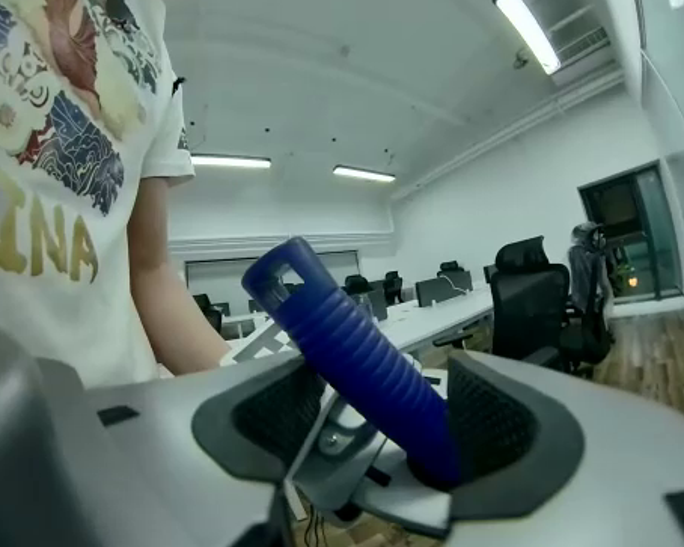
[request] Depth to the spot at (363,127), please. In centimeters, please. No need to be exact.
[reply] It's 315 cm away.
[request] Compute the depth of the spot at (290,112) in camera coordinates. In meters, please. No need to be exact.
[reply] Roughly 2.76 m from the viewpoint.
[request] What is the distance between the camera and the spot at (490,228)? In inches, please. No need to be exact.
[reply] The spot at (490,228) sits about 126 in away.
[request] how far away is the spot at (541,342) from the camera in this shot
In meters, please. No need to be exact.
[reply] 0.91 m.
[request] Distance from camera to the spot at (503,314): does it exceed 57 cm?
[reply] yes
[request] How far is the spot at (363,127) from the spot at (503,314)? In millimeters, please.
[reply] 3344 mm or so.
